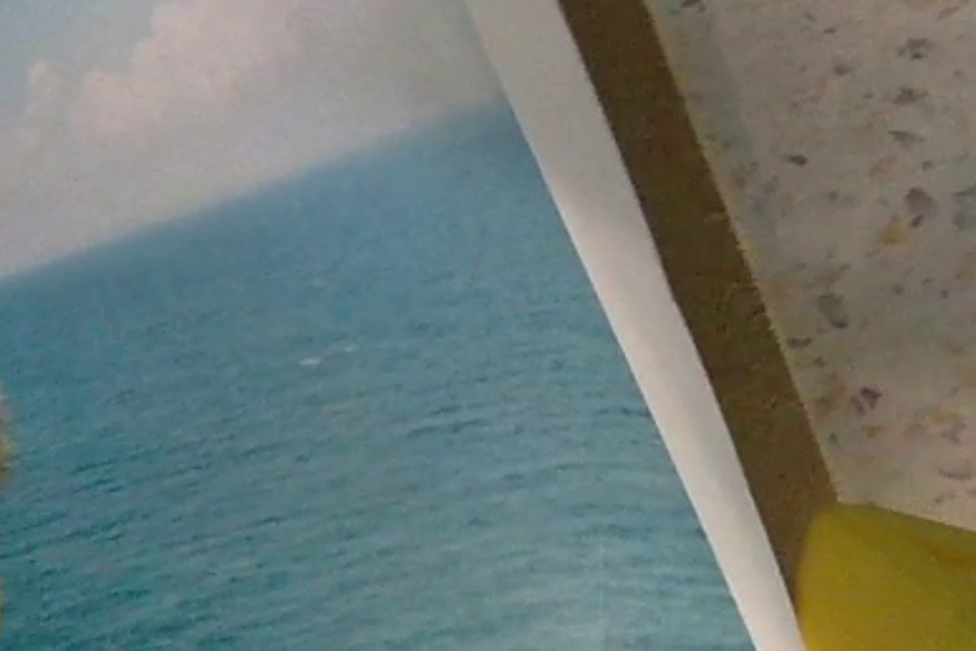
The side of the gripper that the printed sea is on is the left.
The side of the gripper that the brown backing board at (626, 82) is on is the right.
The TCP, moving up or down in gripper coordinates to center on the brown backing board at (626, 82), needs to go 1.2 inches up.
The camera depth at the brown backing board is 4.8 inches.
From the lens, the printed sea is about 6.0 inches away.
